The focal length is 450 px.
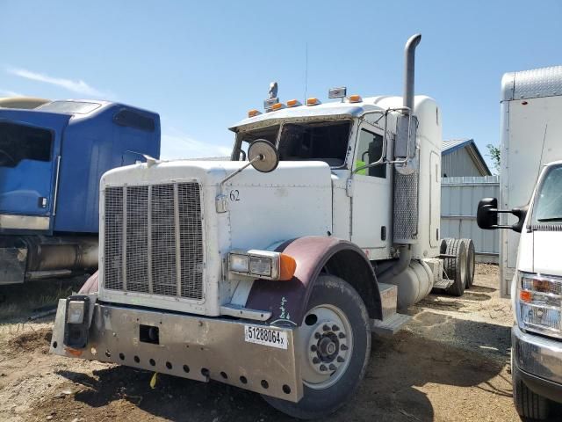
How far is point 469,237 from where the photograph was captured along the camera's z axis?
14.7 m

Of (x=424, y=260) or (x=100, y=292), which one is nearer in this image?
(x=100, y=292)

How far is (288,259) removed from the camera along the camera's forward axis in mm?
3090

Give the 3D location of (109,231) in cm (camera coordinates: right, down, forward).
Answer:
(-145, 17, 376)

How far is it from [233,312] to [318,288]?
2.19 feet

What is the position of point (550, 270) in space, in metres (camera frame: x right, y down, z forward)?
(1.73, 0.38, 2.87)

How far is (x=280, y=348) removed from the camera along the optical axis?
2.90 meters

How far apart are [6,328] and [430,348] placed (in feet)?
17.7

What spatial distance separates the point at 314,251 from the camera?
3.35m

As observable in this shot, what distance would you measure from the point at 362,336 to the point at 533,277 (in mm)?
1349

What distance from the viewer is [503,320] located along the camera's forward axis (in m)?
6.58

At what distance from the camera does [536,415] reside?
10.9 ft

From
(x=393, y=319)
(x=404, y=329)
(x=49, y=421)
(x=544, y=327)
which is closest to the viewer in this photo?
(x=544, y=327)

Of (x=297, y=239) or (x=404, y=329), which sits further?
(x=404, y=329)

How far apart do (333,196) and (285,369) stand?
77.9 inches

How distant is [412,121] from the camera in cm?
450

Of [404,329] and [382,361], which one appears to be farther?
[404,329]

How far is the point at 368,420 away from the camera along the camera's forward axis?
3.35m

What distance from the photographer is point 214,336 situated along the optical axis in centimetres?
311

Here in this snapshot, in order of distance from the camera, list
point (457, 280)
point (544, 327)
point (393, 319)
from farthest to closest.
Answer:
point (457, 280), point (393, 319), point (544, 327)

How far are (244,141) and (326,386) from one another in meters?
3.35

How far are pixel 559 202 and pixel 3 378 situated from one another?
5241 millimetres

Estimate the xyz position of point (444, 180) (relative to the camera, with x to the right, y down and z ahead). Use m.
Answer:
(5.69, -1.05, 15.50)
